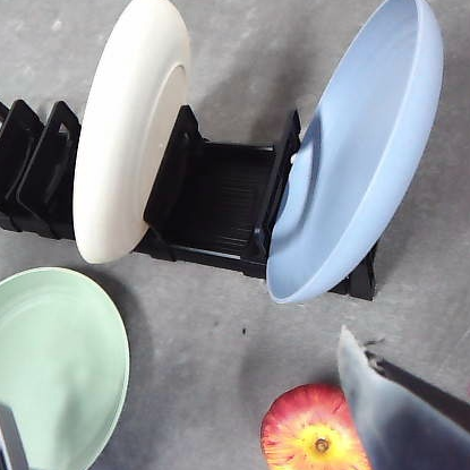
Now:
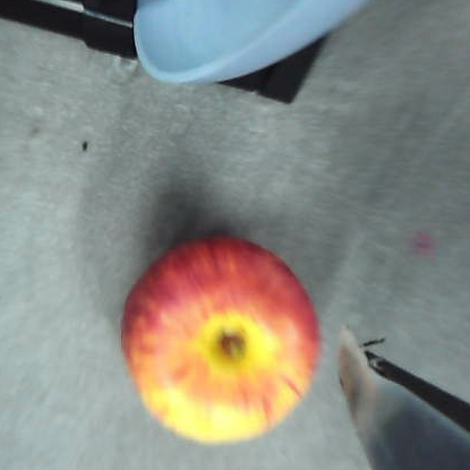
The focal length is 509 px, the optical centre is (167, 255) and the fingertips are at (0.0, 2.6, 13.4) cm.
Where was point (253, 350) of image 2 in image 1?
[333, 447]
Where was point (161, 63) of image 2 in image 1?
[276, 292]
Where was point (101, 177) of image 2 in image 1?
[253, 349]
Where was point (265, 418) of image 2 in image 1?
out of view
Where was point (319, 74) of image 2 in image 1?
[390, 281]
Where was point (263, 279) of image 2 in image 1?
[335, 405]
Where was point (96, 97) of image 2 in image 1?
[250, 303]
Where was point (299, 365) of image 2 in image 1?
[360, 456]
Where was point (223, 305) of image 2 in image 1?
[313, 419]
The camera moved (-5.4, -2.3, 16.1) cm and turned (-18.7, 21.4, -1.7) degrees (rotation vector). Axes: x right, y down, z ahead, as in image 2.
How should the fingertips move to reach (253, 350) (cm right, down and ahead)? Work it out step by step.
Same point in image 1: (333, 447)
Lens distortion: small
With the camera's turn undone = (333, 447) rotated by (18.7, -21.4, 1.7) degrees = (129, 268)
Parallax in x = 129 − 253 = -124 px
Pixels from centre = 129 − 167 = -38 px
Depth = (focal length × move right − pixels from centre × move ahead) ÷ parallax = (509 × (-5.4) − (-38) × 16.1) ÷ (-124) = (-2748.6 − (-611.8)) ÷ (-124) = -2136.8 ÷ (-124) = 17.2 cm
Right of the camera = (x − centre x) × depth ÷ focal length = (253 − 167) × 17.2 ÷ 509 = 2.9 cm
Down from the camera = (y − centre y) × depth ÷ focal length = (350 − 255) × 17.2 ÷ 509 = 3.2 cm
From the fingertips = (right, down, depth) − fingertips = (2.9, 3.2, 17.2) − (0.0, 2.6, 13.4) = (2.9, 0.6, 3.8) cm
Would the fingertips close on that exact spot? no
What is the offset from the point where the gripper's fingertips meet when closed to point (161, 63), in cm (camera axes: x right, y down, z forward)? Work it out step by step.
Same point in image 1: (276, 292)
Lens distortion: small
With the camera's turn undone = (276, 292) rotated by (18.7, -21.4, 1.7) degrees = (84, 122)
Parallax in x = 84 − 161 = -77 px
Pixels from centre = 84 − 167 = -83 px
Depth = (focal length × move right − pixels from centre × move ahead) ÷ parallax = (509 × (-5.4) − (-83) × 16.1) ÷ (-77) = (-2748.6 − (-1336.3)) ÷ (-77) = -1412.3 ÷ (-77) = 18.3 cm
Right of the camera = (x − centre x) × depth ÷ focal length = (161 − 167) × 18.3 ÷ 509 = -0.2 cm
Down from the camera = (y − centre y) × depth ÷ focal length = (63 − 255) × 18.3 ÷ 509 = -6.9 cm
From the fingertips = (right, down, depth) − fingertips = (-0.2, -6.9, 18.3) − (0.0, 2.6, 13.4) = (-0.2, -9.5, 4.9) cm
Would the fingertips close on that exact spot? no
